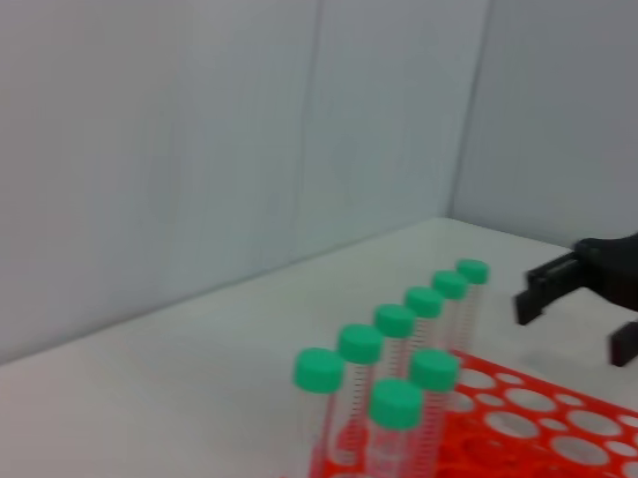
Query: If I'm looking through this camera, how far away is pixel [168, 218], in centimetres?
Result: 58.3 cm
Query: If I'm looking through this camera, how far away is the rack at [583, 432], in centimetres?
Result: 39.6 cm
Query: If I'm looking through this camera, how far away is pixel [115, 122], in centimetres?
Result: 51.2 cm
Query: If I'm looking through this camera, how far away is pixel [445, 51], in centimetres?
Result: 88.6 cm
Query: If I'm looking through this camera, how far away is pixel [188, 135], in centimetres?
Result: 57.4 cm
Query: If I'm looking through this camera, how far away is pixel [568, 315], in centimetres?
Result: 70.9 cm
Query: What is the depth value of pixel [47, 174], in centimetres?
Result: 48.0 cm
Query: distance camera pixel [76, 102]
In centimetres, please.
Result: 48.2 cm
